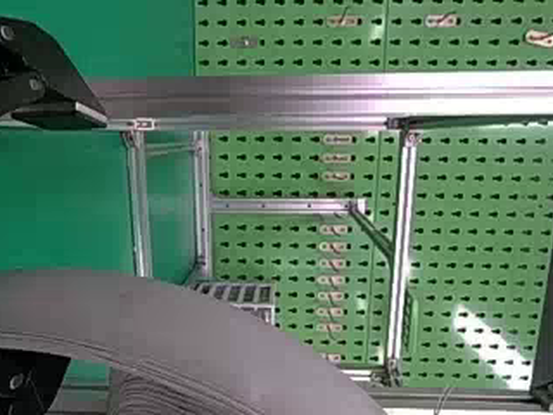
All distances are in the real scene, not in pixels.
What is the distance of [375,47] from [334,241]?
0.527 meters

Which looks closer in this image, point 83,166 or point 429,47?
point 83,166

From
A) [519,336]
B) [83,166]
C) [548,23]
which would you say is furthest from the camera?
[519,336]

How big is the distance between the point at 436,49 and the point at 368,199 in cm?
42.3

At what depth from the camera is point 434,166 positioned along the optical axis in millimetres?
1019

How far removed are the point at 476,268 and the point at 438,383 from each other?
0.362 m

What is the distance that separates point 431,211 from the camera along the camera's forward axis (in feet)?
3.404

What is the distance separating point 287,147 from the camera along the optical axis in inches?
40.34

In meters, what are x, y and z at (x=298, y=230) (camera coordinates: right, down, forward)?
(0.060, 0.066, 1.058)

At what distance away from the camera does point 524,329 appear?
107.7 cm

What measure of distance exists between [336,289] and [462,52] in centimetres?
71.4

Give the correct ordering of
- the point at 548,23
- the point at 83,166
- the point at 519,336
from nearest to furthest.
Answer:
the point at 83,166
the point at 548,23
the point at 519,336

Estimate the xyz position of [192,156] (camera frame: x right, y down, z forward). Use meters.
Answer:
(-0.219, -0.133, 0.966)

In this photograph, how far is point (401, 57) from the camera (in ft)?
3.222

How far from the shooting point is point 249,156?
3.383 ft

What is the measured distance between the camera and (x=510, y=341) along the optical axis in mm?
1084

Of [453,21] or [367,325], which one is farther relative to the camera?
[367,325]

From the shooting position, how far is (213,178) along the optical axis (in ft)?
3.419

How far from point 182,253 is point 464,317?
814mm

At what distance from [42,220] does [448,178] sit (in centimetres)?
96.4

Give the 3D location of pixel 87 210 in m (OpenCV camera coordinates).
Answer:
(-0.234, 0.003, 0.451)

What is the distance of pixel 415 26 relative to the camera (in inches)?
38.19
